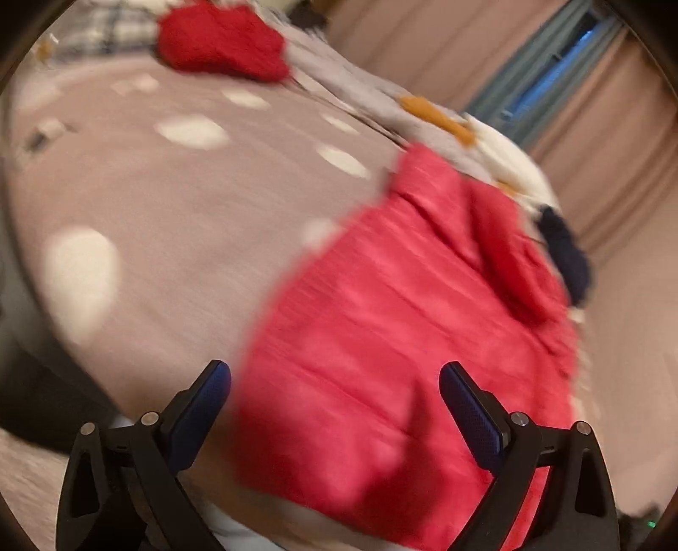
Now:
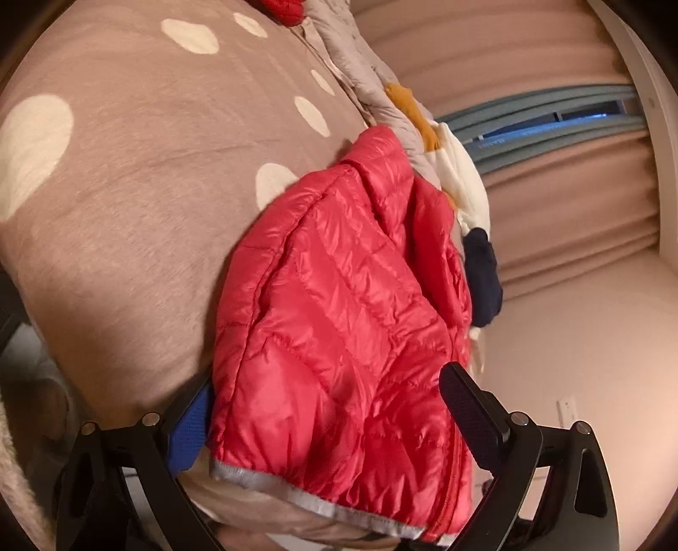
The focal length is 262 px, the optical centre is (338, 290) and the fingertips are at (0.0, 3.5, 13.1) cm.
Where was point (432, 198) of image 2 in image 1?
[489, 199]
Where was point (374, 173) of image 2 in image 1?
[425, 196]
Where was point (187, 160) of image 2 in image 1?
[236, 250]
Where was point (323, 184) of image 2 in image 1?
[375, 223]
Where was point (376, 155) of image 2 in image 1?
[422, 178]
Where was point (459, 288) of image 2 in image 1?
[544, 278]
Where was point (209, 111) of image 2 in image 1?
[242, 197]
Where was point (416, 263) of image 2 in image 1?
[494, 272]
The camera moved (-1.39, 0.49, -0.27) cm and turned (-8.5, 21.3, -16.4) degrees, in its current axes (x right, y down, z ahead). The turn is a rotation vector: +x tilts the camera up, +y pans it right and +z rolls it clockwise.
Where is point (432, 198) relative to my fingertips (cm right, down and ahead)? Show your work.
Match in image 1: (489, 199)
Lens distortion: too large to triangulate
Depth ≈ 30.1 cm
Right of the camera ≈ 11.9 cm
Down from the camera ≈ -11.5 cm
Offset = (right, down, depth) − fingertips = (11.9, -11.5, 30.1) − (0.0, 3.5, 13.1) = (11.9, -15.0, 17.0) cm
Is that point where the fingertips would close? no
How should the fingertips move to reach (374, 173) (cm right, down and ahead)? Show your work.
Match in image 1: (425, 196)
Lens distortion: too large to triangulate
Depth ≈ 25.3 cm
Right of the camera ≈ 3.8 cm
Down from the camera ≈ -12.2 cm
Offset = (right, down, depth) − fingertips = (3.8, -12.2, 25.3) − (0.0, 3.5, 13.1) = (3.8, -15.7, 12.2) cm
Is that point where the fingertips would close? no
